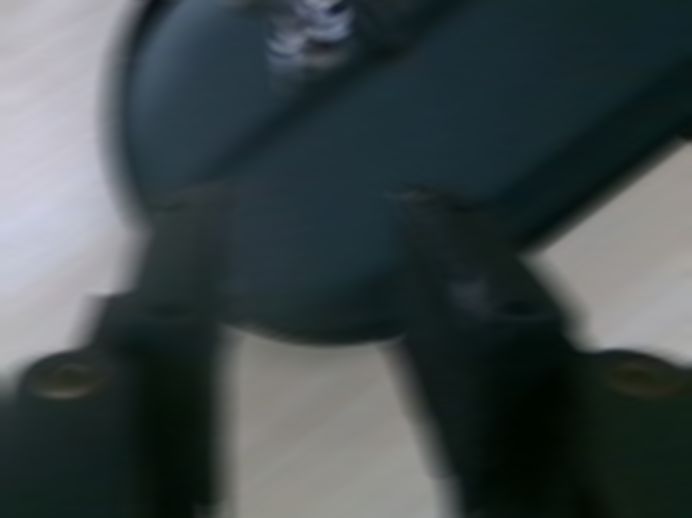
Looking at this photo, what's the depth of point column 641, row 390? 2.9 inches
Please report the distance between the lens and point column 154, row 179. 11.1 inches
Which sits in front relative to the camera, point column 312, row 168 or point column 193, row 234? Point column 193, row 234
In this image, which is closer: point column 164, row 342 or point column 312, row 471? Point column 164, row 342
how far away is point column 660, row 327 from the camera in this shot 12.8 inches
